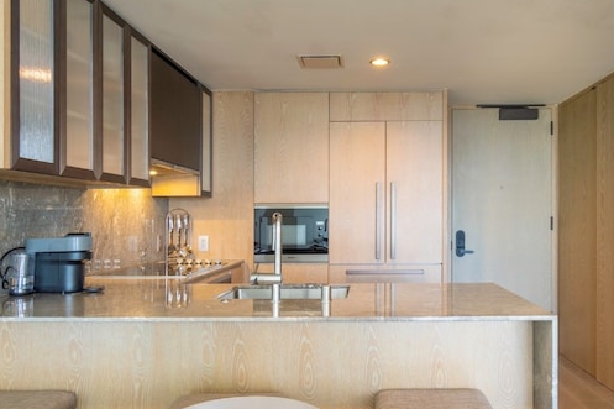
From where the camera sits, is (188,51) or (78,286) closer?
(78,286)

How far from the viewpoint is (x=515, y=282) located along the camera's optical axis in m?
4.49

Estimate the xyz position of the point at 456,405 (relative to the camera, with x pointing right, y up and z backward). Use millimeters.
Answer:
(491, -661, -1580)

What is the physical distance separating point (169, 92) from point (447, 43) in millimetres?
1736

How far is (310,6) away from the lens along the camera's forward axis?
95.5 inches

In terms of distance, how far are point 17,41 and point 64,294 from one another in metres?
1.06

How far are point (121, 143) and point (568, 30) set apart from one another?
2432mm

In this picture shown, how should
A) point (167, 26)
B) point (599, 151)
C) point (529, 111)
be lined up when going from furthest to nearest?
point (529, 111) → point (599, 151) → point (167, 26)

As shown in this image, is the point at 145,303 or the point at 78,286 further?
the point at 78,286

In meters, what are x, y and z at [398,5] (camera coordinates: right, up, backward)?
(0.43, 0.94, -2.37)

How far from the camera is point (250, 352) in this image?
1861 mm

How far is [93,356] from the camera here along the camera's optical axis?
6.14 feet

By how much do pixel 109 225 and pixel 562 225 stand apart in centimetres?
369

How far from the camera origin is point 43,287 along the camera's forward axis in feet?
7.60

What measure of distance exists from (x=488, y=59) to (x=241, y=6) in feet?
5.38

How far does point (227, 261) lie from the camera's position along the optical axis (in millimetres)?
3975

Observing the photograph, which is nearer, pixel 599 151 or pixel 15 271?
pixel 15 271

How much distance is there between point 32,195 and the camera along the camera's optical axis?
8.24ft

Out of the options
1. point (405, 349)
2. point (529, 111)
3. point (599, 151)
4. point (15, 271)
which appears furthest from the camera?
point (529, 111)

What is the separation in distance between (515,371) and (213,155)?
290 cm

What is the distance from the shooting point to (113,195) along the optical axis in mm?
3285

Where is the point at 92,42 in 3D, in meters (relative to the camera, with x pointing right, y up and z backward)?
(-0.97, 0.73, -2.37)

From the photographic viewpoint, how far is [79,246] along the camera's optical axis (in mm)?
2289
